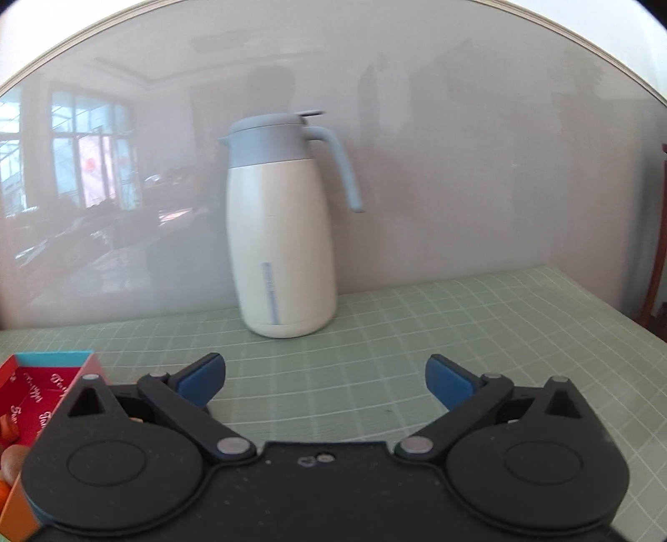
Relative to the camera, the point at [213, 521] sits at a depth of thirty-six millimetres.
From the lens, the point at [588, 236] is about five hundred twenty-five millimetres away.
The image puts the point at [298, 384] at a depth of three hundred millimetres.
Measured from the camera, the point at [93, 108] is three hundred forty-five millimetres away.
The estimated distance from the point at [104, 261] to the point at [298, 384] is four hundred twelve millimetres.
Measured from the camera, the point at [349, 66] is three hundred eighty millimetres away.
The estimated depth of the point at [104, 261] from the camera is four hundred forty-one millimetres.
